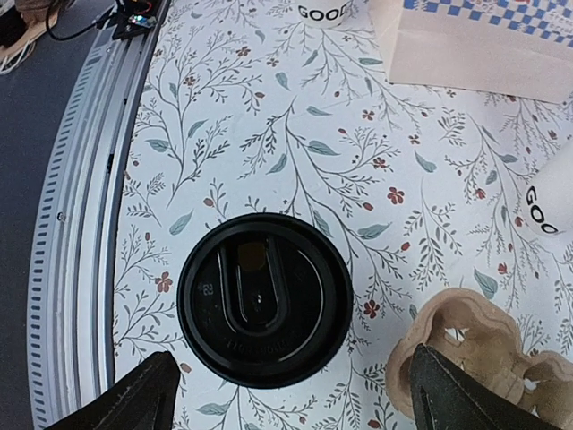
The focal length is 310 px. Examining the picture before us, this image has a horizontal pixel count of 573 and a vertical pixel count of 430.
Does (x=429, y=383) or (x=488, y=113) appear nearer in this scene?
(x=429, y=383)

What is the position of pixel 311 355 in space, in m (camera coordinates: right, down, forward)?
(0.010, 0.063, 0.126)

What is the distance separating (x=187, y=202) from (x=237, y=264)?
6.44 inches

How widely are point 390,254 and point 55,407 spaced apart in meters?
0.39

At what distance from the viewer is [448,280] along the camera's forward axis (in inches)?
9.47

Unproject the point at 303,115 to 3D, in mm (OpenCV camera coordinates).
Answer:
(16, -102, 306)

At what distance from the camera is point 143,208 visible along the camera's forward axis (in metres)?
0.28

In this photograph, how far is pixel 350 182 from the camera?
277 mm

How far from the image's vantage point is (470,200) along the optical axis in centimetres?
26.3

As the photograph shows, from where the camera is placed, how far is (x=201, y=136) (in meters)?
0.31

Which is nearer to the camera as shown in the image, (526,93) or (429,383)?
(429,383)

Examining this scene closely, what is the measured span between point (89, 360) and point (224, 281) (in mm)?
230

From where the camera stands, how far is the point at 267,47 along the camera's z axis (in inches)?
13.62

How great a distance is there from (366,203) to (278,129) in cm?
11.5

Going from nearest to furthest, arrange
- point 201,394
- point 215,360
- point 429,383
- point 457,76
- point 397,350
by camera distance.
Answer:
point 429,383 < point 215,360 < point 397,350 < point 201,394 < point 457,76

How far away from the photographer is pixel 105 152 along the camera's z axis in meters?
0.31

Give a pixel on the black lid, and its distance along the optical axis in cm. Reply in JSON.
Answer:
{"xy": [264, 300], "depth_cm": 13.3}

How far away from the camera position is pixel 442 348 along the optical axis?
22.0 cm
